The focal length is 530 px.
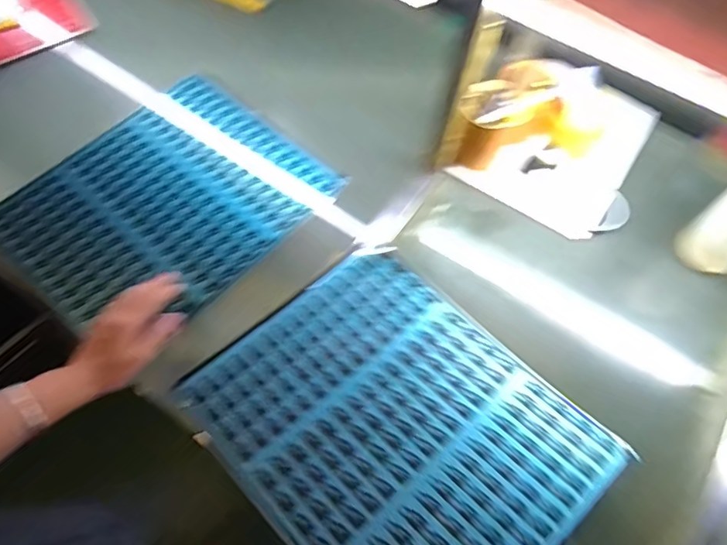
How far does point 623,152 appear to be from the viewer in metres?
0.82

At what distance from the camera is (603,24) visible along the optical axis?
50.4 cm

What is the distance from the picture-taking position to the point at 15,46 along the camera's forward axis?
35.42 inches

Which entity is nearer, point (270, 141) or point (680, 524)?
point (680, 524)

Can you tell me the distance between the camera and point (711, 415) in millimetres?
656

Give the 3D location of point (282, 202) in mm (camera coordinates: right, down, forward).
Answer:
(-116, -100, 752)

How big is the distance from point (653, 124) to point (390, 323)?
56.0cm

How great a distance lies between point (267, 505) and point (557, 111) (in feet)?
2.16

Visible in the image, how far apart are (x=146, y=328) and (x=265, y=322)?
144 millimetres

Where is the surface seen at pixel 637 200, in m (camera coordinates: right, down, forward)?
(0.405, -0.106, 0.795)

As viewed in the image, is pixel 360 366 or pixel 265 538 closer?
pixel 360 366

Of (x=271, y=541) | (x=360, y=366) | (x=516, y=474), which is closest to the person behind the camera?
(x=516, y=474)

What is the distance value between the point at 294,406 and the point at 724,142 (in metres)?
0.78

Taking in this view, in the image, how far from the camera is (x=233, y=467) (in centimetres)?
54.5

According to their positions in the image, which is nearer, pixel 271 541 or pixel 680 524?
pixel 680 524

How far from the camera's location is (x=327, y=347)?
0.64m

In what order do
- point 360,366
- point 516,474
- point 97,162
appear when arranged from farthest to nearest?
point 97,162 → point 360,366 → point 516,474

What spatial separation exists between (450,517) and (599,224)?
467 mm

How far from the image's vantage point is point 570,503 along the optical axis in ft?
1.75

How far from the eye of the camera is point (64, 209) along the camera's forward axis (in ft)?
2.39

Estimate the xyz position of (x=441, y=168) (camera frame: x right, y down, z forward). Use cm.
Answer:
(11.6, -15.6, 79.2)

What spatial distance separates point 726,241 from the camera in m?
0.69

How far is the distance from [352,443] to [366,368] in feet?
0.31
